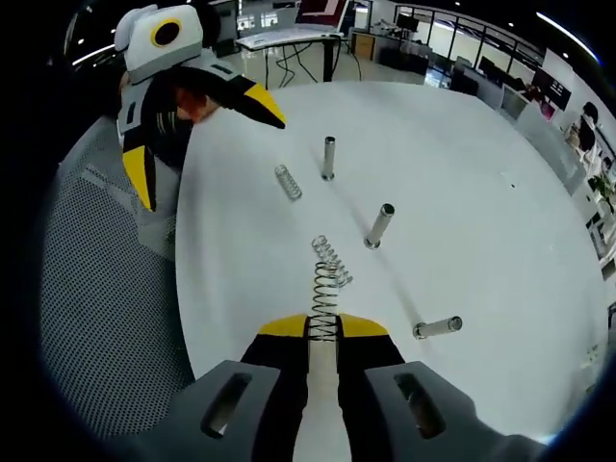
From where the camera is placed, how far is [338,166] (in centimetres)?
26.5

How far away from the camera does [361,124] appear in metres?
0.332

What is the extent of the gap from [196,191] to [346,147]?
0.228 metres

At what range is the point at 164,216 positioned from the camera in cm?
23.3

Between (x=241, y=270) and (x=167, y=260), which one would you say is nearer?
(x=241, y=270)

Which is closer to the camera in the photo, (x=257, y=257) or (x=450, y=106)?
(x=257, y=257)

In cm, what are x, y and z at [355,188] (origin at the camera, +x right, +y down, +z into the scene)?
(4.9, -4.9, 24.4)

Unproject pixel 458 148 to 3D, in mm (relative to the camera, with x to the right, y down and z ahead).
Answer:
(287, -159, 315)

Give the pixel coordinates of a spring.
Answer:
(326,290)

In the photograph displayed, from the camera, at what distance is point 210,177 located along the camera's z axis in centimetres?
26.0

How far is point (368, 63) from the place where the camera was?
3.060 m

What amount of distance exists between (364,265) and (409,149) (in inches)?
8.81

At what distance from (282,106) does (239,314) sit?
0.398 metres

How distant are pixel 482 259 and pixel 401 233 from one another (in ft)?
0.392

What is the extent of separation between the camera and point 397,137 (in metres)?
0.315

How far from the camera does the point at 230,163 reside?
0.902 ft

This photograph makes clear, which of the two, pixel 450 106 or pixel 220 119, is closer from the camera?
pixel 220 119

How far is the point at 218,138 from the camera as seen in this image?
317 millimetres
